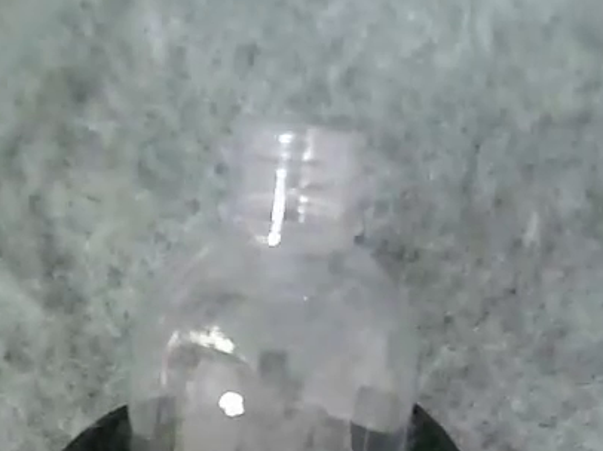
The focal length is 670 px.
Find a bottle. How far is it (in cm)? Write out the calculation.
Position in the image: (275, 340)
Opposite edges: (133, 390), (413, 398)
Size in pixels = sqrt((413 - 133)^2 + (398 - 390)^2) = 280 px
True size ≈ 5.4 cm
Depth = focal length * true size / size in pixels = 670 * 5.4 / 280 = 12.9 cm
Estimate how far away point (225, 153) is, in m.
0.12
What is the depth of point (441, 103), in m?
0.12
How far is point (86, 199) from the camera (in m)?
0.12
